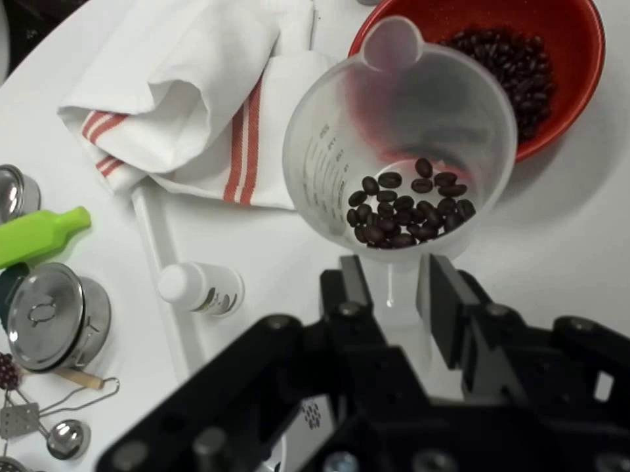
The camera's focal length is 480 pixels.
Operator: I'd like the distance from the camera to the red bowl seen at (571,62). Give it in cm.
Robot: approx. 32 centimeters
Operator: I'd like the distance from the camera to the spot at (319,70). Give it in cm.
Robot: approx. 42 centimeters
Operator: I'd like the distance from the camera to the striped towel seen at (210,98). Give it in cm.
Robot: approx. 36 centimeters
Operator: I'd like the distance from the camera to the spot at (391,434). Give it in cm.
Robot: approx. 8 centimeters
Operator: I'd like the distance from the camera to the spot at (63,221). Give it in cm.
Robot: approx. 49 centimeters
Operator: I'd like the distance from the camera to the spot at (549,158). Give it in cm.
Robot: approx. 34 centimeters
